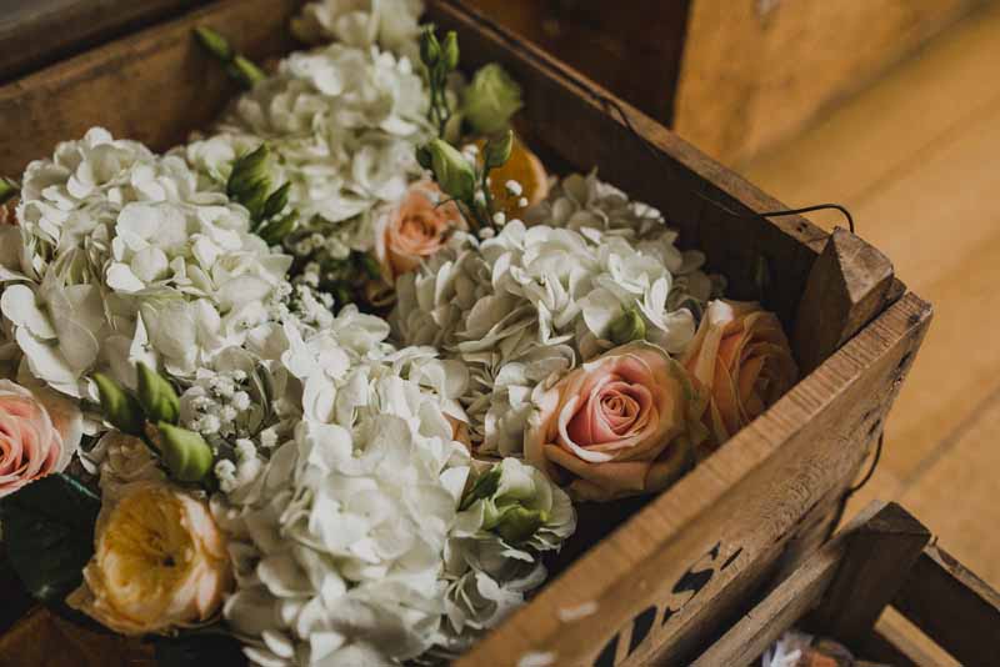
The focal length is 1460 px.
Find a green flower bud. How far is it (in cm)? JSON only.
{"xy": [251, 181], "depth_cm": 78.3}
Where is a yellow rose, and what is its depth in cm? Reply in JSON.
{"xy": [154, 562], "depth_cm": 62.8}
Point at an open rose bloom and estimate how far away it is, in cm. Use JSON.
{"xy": [618, 425], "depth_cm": 68.3}
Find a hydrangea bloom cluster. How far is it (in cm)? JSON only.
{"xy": [550, 297], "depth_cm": 71.4}
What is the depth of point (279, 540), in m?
0.620
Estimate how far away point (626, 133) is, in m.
0.811
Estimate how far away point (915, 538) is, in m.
0.751
